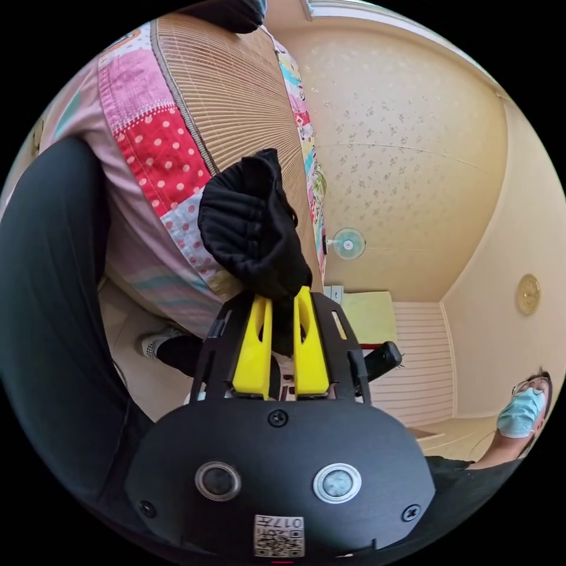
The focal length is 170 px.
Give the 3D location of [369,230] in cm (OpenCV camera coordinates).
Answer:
(103.9, -72.6, 186.8)

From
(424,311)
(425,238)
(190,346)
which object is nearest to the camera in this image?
(190,346)

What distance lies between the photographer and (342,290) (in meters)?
2.726

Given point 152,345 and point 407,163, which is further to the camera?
point 407,163

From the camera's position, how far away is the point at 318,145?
3.992 ft

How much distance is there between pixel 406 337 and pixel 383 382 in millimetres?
881

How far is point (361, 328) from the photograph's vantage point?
2.397 m

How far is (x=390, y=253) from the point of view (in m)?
2.042

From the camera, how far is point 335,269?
8.284 ft

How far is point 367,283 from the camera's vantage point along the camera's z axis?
2623 millimetres

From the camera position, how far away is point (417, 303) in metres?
2.625

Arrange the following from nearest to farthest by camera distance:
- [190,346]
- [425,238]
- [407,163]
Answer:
[190,346] → [407,163] → [425,238]

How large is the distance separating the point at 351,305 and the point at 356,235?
1.315 m

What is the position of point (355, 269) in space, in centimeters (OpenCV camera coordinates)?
(107.3, -29.6, 244.2)

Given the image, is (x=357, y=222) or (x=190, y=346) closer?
(x=190, y=346)

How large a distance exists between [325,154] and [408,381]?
3.235 m

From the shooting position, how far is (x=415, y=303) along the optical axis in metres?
2.644

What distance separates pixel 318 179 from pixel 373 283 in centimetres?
200.3

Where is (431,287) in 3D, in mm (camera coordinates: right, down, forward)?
(2585, -27, 2312)

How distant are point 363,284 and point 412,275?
848 mm

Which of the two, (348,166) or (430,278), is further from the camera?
(430,278)

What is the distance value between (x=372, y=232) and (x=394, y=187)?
25.36 inches

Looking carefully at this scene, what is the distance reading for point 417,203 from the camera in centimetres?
139.7
